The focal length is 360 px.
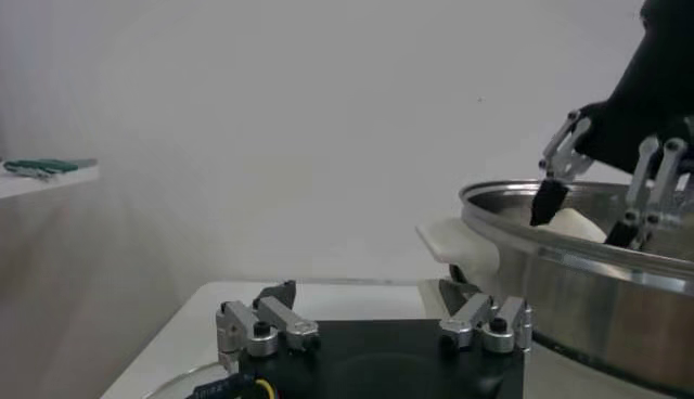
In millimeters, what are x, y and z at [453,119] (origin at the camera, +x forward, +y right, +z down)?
(575, 167, -134)

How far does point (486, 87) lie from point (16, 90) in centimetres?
76.1

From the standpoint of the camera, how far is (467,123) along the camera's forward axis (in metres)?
0.575

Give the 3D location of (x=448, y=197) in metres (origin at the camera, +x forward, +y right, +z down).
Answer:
(0.606, 0.167, -0.008)

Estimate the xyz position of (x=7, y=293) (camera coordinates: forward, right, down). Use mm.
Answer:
(652, -634, 167)

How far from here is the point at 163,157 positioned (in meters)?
0.598

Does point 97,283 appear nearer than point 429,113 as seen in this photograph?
No

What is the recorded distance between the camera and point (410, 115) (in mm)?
575

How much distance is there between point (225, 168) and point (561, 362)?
538 mm

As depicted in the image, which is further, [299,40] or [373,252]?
[373,252]

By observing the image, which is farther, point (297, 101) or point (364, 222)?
point (364, 222)

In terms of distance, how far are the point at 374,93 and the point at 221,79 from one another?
0.807ft

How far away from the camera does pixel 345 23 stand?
21.48 inches

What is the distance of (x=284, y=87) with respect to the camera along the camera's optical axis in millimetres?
569

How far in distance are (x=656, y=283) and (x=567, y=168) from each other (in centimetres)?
13.3

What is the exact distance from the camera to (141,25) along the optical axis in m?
0.551

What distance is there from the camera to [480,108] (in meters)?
0.570

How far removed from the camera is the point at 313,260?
636 millimetres

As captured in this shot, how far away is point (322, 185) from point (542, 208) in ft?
1.195

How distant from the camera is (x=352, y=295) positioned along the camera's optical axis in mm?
595

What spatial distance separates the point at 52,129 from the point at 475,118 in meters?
0.701
